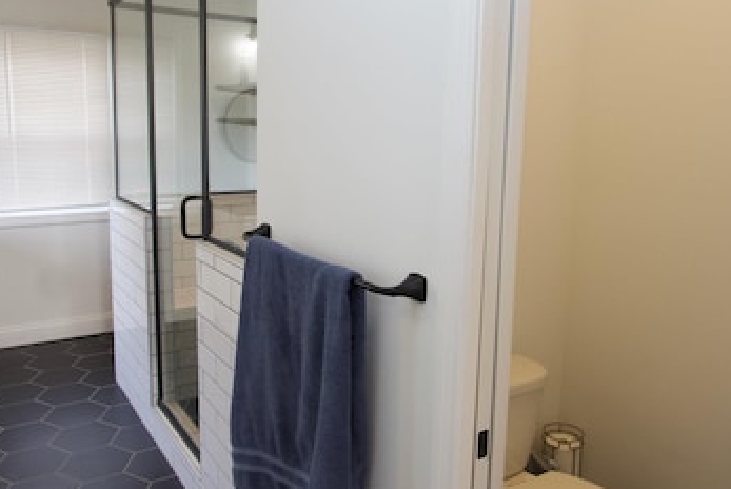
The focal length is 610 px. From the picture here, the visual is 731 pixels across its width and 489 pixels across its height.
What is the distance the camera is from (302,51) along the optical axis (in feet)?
4.65

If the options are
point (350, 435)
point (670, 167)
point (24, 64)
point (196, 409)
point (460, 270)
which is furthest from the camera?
point (24, 64)

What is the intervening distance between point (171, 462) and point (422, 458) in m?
1.84

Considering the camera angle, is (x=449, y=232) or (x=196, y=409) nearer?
(x=449, y=232)

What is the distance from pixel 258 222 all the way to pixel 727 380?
1.45 metres

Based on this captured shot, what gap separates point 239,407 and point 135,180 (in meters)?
1.95

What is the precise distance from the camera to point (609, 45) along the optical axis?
1970 mm

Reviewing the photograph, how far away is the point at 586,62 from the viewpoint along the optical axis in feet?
6.70

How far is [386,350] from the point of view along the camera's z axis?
4.09 ft

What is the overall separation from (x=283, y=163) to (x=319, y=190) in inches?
7.6

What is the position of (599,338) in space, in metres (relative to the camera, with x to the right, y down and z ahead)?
(0.82, 0.32, 2.14)

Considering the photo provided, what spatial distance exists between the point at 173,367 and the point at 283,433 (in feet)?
4.94

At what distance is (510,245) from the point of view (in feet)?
3.48

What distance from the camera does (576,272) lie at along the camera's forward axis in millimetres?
2179

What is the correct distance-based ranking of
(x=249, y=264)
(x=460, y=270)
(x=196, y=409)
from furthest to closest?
(x=196, y=409) > (x=249, y=264) > (x=460, y=270)

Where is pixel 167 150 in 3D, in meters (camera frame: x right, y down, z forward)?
(-0.85, -0.41, 2.65)

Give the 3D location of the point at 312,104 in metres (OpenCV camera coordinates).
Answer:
(-0.12, -0.32, 1.40)

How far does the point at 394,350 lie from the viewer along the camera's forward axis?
122cm

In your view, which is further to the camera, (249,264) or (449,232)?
(249,264)

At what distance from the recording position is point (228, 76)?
2.24 meters

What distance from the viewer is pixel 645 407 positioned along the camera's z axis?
204cm

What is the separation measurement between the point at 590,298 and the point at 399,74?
1357mm

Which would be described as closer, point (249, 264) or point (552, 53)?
point (249, 264)
